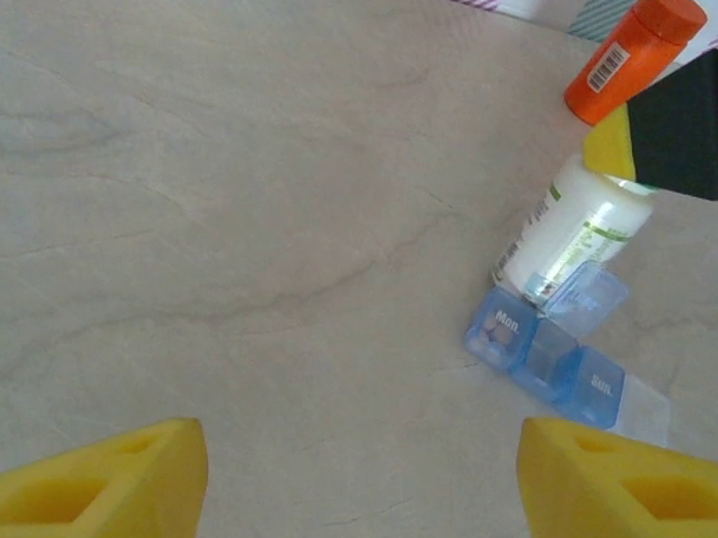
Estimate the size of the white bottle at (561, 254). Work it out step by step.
Physical size ≈ 8.1 cm
Opposite edges: (530, 300), (616, 177)
Size in the image = √((616 − 530)² + (300 − 177)²) = 150 px
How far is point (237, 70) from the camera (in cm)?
36.3
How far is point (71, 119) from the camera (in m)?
0.295
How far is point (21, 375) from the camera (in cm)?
21.6
